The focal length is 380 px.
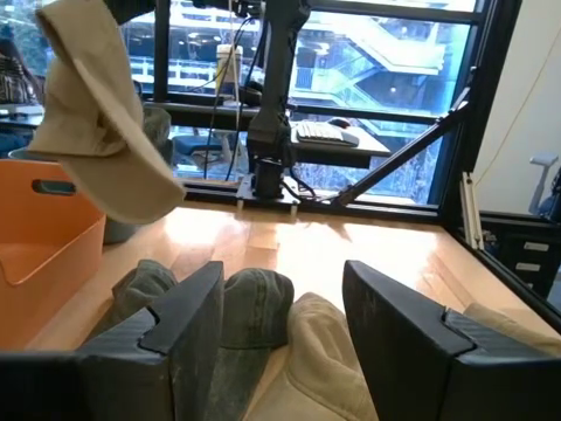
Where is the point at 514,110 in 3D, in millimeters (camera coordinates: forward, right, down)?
(2630, 1548, -663)

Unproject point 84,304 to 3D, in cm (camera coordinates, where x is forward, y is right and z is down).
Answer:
(39.5, -21.4, 10.3)

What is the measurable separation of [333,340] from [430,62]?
10.872 ft

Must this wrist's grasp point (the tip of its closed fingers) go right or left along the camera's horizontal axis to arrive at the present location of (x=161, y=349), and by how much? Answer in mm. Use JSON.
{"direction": "left", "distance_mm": 20}

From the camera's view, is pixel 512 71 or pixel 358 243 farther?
pixel 512 71

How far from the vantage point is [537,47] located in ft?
8.34

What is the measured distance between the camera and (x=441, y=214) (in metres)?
0.76

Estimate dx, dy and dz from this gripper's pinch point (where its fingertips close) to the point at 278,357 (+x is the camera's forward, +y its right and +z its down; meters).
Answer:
(0.237, -0.004, 0.114)

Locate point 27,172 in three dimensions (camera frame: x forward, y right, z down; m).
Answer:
(0.463, -0.327, -0.049)

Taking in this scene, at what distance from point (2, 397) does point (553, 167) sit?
2866mm

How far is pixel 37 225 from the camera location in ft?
1.58

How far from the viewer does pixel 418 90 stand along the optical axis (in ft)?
10.48

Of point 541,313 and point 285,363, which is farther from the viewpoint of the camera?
point 541,313

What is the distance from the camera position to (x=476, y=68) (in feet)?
2.21

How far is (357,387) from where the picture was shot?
0.26 metres

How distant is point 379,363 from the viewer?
84mm

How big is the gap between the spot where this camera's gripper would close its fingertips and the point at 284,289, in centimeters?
24.5

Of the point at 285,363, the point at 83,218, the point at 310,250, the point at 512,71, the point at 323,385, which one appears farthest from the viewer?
the point at 512,71

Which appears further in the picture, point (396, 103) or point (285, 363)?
point (396, 103)

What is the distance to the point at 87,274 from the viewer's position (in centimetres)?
40.5

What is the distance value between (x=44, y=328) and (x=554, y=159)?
255.9 cm

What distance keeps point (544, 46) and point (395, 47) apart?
99.1cm

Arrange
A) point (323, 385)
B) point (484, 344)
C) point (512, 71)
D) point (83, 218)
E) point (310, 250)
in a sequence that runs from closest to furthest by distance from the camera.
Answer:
point (484, 344) → point (323, 385) → point (83, 218) → point (310, 250) → point (512, 71)

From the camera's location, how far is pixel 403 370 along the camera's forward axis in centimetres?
7.4

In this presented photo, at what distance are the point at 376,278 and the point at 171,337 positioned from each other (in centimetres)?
5.2

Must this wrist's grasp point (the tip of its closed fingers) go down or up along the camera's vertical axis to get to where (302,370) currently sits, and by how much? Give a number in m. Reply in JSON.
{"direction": "down", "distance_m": 0.097}

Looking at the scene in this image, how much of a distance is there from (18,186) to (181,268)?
0.781 ft
